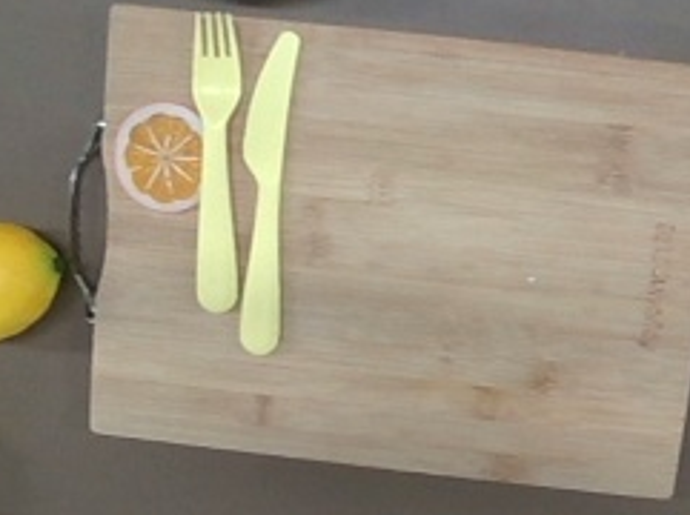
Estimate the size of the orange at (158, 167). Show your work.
Physical size ≈ 5.6 cm
Endpoints: (158, 104), (158, 210)
Size in pixels = 210 − 104 = 106 px
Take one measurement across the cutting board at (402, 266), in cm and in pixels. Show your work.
Physical size ≈ 23.5 cm
Endpoints: (380, 466), (429, 40)
Size in pixels = √((429 − 380)² + (466 − 40)²) = 429 px
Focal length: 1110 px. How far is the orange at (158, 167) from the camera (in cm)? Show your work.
Depth = focal length × physical size / size in pixels = 1110 × 5.6 / 106 = 58.6 cm
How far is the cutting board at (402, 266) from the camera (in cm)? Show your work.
Depth = focal length × physical size / size in pixels = 1110 × 23.5 / 429 = 60.8 cm
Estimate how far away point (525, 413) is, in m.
0.611
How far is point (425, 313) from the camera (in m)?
0.602
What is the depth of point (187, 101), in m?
0.583
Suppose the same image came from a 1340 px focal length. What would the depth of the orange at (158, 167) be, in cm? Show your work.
Depth = focal length × physical size / size in pixels = 1340 × 5.6 / 106 = 70.8 cm
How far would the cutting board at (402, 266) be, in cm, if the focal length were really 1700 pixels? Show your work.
Depth = focal length × physical size / size in pixels = 1700 × 23.5 / 429 = 93.1 cm
